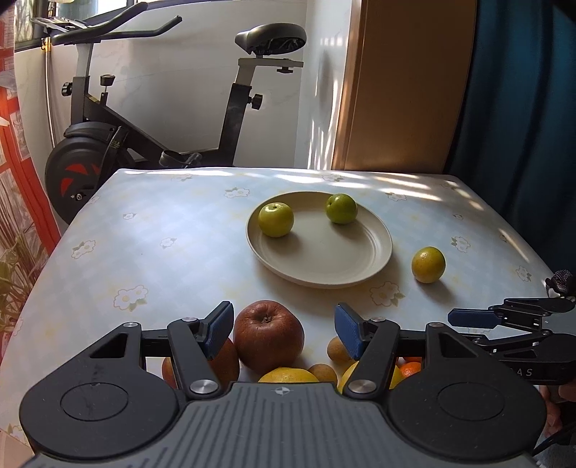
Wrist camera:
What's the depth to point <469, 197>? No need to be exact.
~55 cm
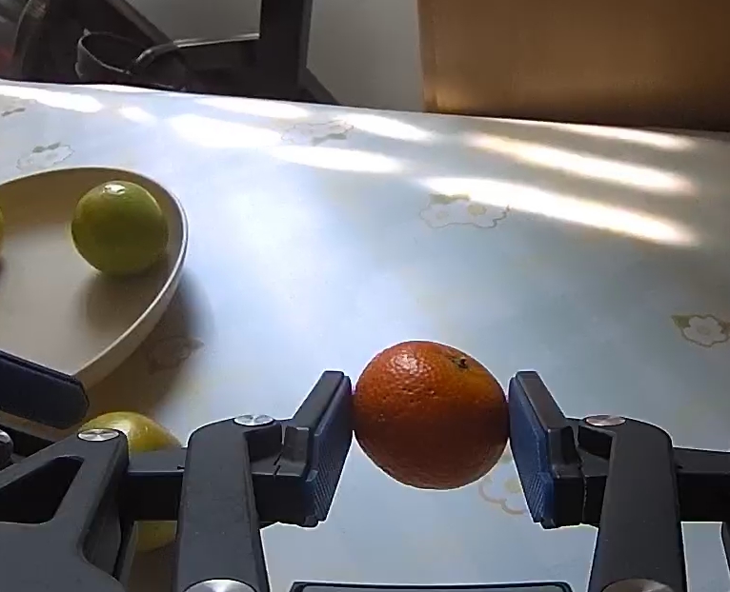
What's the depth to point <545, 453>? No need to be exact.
~11 cm
